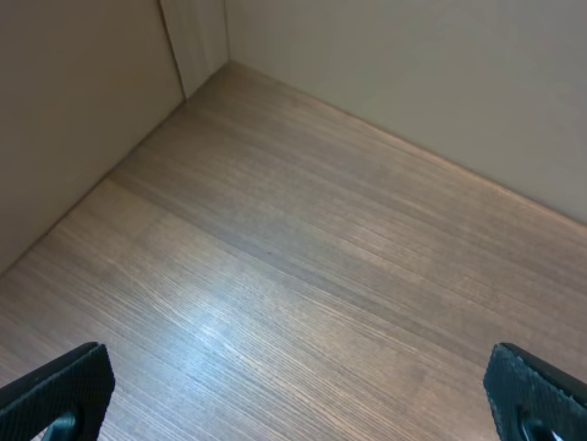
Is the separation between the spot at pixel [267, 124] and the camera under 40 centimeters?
no

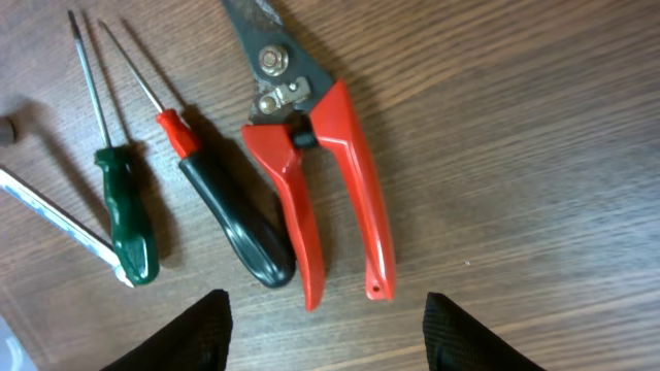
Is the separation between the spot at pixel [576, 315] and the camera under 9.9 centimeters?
no

